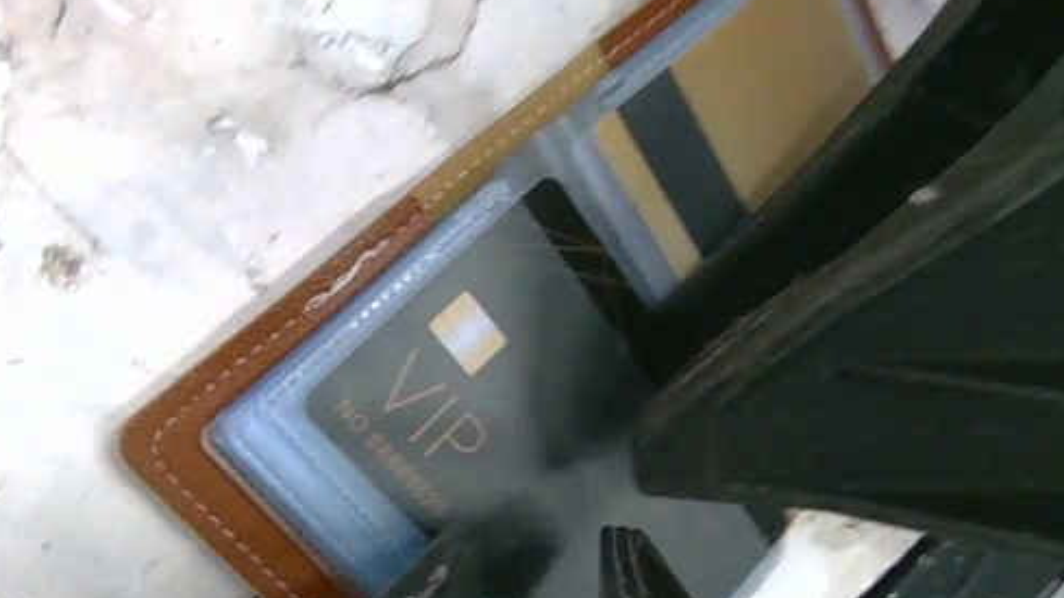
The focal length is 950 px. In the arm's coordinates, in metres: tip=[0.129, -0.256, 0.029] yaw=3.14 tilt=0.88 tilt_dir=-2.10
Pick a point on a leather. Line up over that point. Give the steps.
Leather: pixel (192, 483)
Spot straight below the gripper: (507, 530)
Offset right in the picture ≈ -0.048 m
Offset up in the picture ≈ 0.013 m
Picture right, in the arm's axes = (cos(yaw), sin(yaw)) = (cos(3.14), sin(3.14)) = (-1.000, 0.002)
Picture up, in the arm's axes = (-sin(yaw), cos(yaw)) = (-0.002, -1.000)
Move = offset right × picture right + offset up × picture up = -0.048 × (-1.000, 0.002) + 0.013 × (-0.002, -1.000) = (0.048, -0.013) m
New position = tip + move = (0.129, -0.256) + (0.048, -0.013) = (0.177, -0.269) m
Distance to move = √(0.048² + (-0.013)²) = 0.050 m
Lined up before the move (within 0.02 m)? 0.050 ≥ 0.02, so no
